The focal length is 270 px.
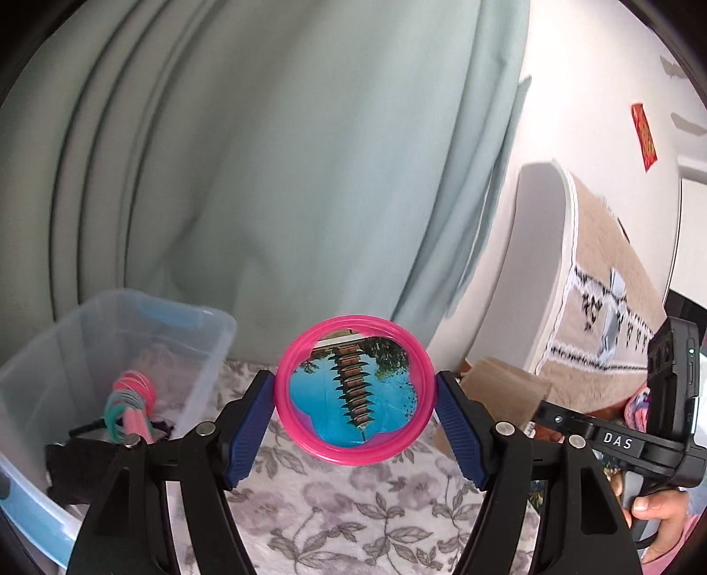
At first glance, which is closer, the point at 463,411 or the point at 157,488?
the point at 157,488

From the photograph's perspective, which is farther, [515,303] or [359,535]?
[515,303]

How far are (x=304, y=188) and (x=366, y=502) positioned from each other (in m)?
0.44

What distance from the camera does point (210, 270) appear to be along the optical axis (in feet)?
1.32

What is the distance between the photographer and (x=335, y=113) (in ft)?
1.06

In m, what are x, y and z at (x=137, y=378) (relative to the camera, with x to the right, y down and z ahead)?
(-0.292, 0.101, 0.275)

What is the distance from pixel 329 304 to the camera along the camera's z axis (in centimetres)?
46.0

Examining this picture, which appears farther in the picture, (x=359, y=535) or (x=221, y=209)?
(x=221, y=209)

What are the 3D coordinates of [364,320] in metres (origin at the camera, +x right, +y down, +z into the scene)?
(0.007, 0.007, 0.132)

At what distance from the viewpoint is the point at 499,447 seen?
65 mm

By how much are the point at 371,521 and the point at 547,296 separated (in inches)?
17.22

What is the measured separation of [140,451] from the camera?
0.182 feet

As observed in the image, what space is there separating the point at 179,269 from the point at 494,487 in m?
0.49

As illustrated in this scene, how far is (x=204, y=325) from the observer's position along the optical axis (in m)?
0.31

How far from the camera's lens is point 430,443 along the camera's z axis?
41.8 cm

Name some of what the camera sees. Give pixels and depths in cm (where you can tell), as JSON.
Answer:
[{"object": "round pink-rimmed disc", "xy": [354, 389], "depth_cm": 11.1}, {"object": "floral cloth", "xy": [354, 509], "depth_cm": 26.8}, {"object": "clear plastic bin", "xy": [208, 354]}, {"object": "beige cushion", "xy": [610, 283]}]

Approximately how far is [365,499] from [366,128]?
51.9 cm

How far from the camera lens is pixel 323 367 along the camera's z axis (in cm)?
11.8
